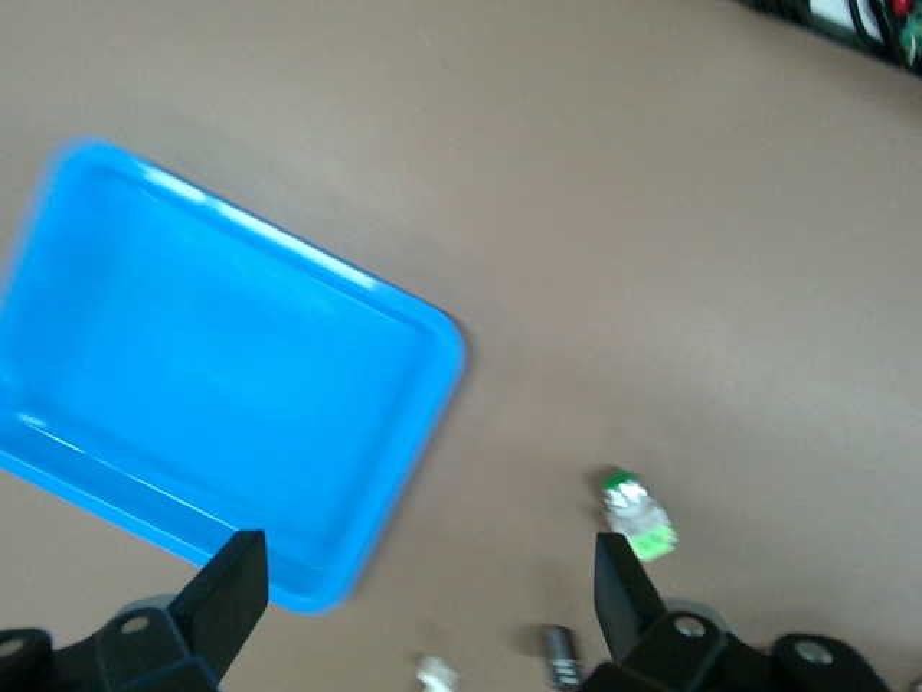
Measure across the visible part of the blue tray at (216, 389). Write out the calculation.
True span ≈ 26.3 cm
Edge pixels: (125, 530), (278, 229)
Apparent span = √((278 − 125)² + (530 − 229)²) = 338 px
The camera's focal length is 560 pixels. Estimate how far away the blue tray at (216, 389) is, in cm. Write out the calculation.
Depth = focal length × true span ÷ apparent span = 560 × 26.3 ÷ 338 = 43.6 cm
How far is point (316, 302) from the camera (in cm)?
43.6
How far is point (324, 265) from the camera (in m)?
0.409
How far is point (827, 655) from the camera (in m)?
0.093
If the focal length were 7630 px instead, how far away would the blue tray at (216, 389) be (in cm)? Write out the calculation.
Depth = focal length × true span ÷ apparent span = 7630 × 26.3 ÷ 338 = 593.7 cm
